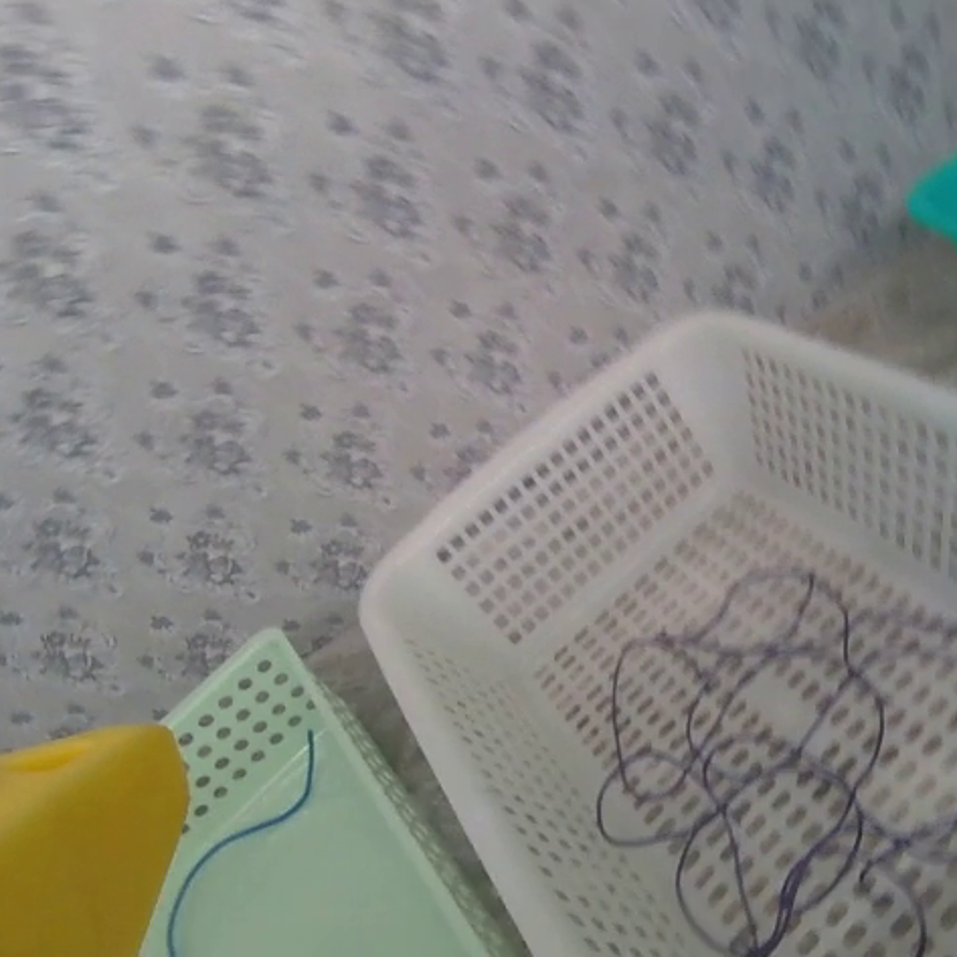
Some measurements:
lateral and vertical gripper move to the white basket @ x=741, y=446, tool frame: right by 4 in, down by 5 in
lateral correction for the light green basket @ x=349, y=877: left
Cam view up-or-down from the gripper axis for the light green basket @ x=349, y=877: down
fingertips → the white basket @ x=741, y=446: 16 in
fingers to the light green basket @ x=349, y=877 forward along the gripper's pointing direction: 9 in
